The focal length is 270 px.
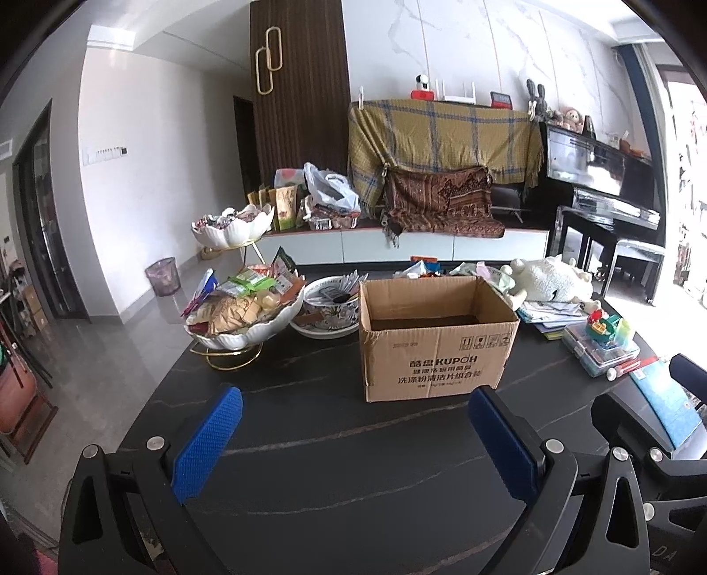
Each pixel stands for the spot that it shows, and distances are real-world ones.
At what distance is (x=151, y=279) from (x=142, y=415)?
78.54 inches

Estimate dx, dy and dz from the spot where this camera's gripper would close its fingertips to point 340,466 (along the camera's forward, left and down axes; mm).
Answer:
(208, 19, 189)

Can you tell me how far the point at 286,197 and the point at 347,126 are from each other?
2.097 ft

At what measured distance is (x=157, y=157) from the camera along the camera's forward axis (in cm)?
177.9

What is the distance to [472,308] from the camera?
483mm

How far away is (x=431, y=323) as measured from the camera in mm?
482

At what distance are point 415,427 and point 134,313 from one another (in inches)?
90.82

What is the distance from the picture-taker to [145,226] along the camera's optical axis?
1.808 metres

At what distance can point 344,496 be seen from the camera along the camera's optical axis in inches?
11.72

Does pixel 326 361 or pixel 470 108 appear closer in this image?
pixel 326 361

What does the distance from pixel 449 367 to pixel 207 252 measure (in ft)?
9.372

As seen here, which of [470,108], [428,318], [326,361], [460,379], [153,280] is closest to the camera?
[460,379]

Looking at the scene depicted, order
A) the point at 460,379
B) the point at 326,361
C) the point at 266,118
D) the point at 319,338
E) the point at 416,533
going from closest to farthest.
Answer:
the point at 416,533, the point at 460,379, the point at 326,361, the point at 319,338, the point at 266,118

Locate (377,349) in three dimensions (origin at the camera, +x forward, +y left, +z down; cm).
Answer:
(36.8, -3.1, 5.7)

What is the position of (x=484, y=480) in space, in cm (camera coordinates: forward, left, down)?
(28.8, -18.0, 23.7)

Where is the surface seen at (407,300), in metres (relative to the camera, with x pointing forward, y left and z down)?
(0.483, -0.095, -0.013)

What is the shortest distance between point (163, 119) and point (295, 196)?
6.163ft

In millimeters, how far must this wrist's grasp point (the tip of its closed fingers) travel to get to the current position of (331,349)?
442

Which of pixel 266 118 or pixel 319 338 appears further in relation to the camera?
pixel 266 118

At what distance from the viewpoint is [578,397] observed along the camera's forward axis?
36.2cm

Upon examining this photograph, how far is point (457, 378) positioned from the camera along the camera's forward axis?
404mm

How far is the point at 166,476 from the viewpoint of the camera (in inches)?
2.07

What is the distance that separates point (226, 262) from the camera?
239.3 centimetres

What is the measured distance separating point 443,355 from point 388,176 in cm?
142.0

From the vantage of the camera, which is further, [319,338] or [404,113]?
[404,113]

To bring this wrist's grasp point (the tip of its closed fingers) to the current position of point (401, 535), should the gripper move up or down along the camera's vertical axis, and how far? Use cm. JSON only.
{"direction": "down", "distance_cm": 24.1}

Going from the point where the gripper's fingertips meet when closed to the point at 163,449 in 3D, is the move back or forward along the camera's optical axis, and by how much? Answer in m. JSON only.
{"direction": "back", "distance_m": 0.069}
